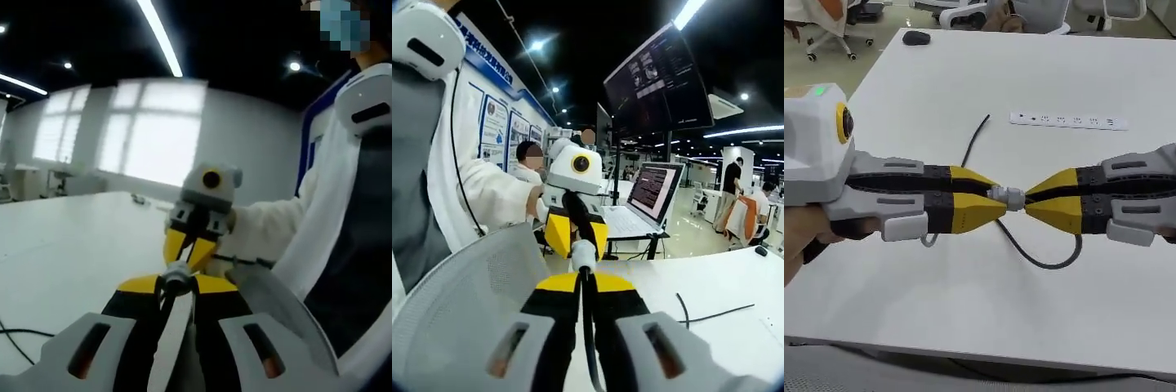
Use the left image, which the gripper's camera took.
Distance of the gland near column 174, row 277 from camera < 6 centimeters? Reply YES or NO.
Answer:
NO
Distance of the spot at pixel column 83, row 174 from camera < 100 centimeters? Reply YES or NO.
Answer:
NO
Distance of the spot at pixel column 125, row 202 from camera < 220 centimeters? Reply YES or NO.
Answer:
YES
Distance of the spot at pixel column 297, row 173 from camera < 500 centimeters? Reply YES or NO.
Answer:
YES
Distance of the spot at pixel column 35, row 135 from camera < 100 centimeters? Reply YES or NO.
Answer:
NO
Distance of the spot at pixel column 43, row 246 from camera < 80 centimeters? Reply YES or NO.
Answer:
YES
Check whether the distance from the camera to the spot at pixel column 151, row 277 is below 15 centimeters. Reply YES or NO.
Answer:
YES
